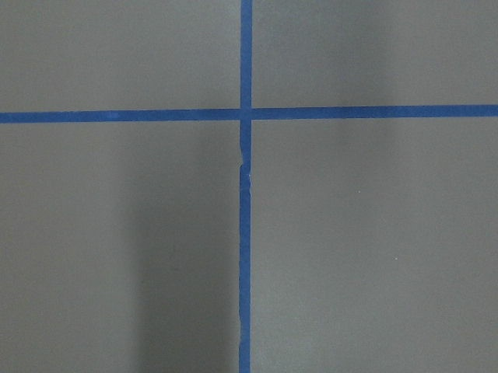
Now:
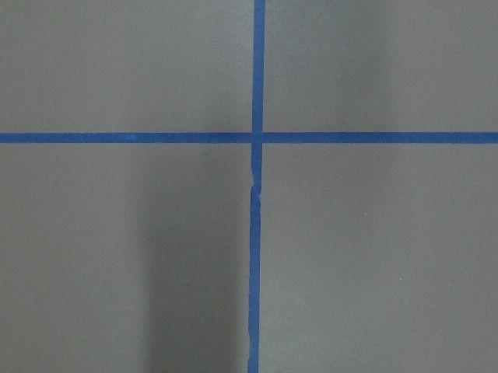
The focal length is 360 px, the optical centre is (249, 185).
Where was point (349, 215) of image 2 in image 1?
[343, 194]
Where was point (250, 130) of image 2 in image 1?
[238, 106]
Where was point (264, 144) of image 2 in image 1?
[253, 121]
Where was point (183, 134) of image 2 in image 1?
[168, 112]
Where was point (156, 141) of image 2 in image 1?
[139, 119]
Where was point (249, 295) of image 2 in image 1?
[239, 278]
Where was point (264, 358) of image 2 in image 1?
[255, 343]
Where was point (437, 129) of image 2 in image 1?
[435, 102]
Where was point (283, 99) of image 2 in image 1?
[273, 72]
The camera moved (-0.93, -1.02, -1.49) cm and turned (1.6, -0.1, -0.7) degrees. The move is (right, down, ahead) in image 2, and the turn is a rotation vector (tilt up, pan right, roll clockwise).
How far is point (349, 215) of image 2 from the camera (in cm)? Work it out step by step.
Same point in image 1: (343, 194)
Lens distortion: small
Corrected for the turn = (343, 194) rotated by (-1.6, 0.1, 0.7) degrees = (344, 205)
Parallax in y = 205 - 215 = -10 px
Pixels from centre = 205 - 185 = 20 px
Depth = (focal length × move down - pixels from centre × move ahead) / parallax = (360 × (-1.02) - 20 × (-1.49)) / (-10) = (-367.2 - (-29.8)) / (-10) = -337.4 / (-10) = 33.7 cm
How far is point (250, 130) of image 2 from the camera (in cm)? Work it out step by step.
Same point in image 1: (238, 106)
Lens distortion: small
Corrected for the turn = (238, 106) rotated by (-1.6, 0.1, 0.7) degrees = (240, 116)
Parallax in y = 116 - 130 = -14 px
Pixels from centre = 116 - 185 = -69 px
Depth = (focal length × move down - pixels from centre × move ahead) / parallax = (360 × (-1.02) - (-69) × (-1.49)) / (-14) = (-367.2 - 102.81) / (-14) = -470.01 / (-14) = 33.6 cm
